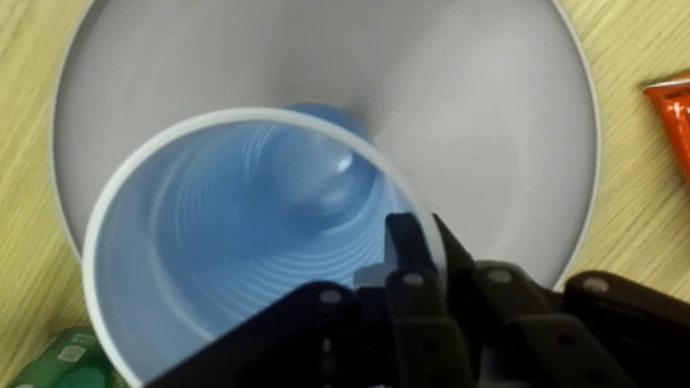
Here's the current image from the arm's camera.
Which is nearer in depth, pixel column 106, row 109 or pixel column 237, row 173? Pixel column 237, row 173.
How long would a straight line from pixel column 213, row 97 to the blue cup @ column 241, row 252 be in cm? 10.5 centimetres.
Between pixel column 36, row 19 and the blue cup @ column 241, row 252, which is nearer the lens? The blue cup @ column 241, row 252.
Which one is closer to the lens, pixel column 215, row 179 or pixel column 633, row 145, in this image? Pixel column 215, row 179.
am i right that pixel column 628, row 314 is further from camera than pixel column 213, row 97
Yes or no? No.
